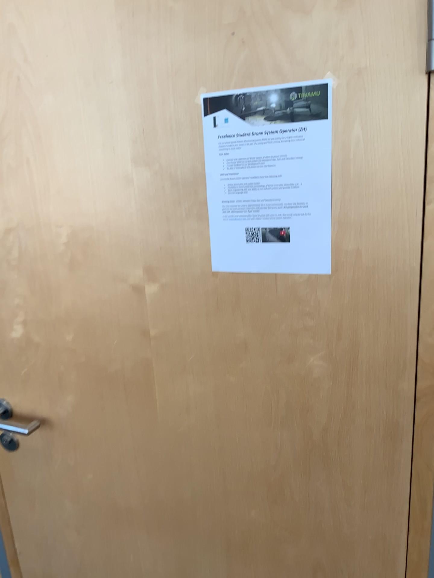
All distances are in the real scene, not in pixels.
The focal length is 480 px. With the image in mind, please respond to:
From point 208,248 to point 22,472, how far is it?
0.80 m

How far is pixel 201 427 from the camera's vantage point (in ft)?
3.16

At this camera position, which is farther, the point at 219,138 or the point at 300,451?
the point at 300,451

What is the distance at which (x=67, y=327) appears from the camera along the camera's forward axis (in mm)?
1021

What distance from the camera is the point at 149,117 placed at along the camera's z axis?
84 cm

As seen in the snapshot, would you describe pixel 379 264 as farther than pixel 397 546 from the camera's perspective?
No

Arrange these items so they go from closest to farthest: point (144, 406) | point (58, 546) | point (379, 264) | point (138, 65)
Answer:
point (379, 264) → point (138, 65) → point (144, 406) → point (58, 546)

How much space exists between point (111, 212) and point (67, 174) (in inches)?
4.5

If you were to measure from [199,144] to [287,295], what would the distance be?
0.98ft

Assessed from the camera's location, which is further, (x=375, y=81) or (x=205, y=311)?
(x=205, y=311)

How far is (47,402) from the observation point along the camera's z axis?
43.3 inches

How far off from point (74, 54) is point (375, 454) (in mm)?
877

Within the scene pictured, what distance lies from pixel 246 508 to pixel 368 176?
0.68 metres

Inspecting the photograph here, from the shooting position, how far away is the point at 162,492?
41.0 inches

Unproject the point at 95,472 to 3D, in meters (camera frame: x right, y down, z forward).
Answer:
(-0.28, 0.43, 1.11)

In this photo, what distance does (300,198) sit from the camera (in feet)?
2.54

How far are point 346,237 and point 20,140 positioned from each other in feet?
2.12

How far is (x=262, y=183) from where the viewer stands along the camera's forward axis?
31.1 inches

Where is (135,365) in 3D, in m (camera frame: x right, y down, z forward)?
(-0.16, 0.17, 0.98)

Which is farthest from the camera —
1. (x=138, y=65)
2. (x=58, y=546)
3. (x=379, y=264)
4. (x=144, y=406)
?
(x=58, y=546)

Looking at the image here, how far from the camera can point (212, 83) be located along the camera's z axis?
782 millimetres

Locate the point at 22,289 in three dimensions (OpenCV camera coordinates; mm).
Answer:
(-416, 14, 1040)

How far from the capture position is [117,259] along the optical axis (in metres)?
0.93
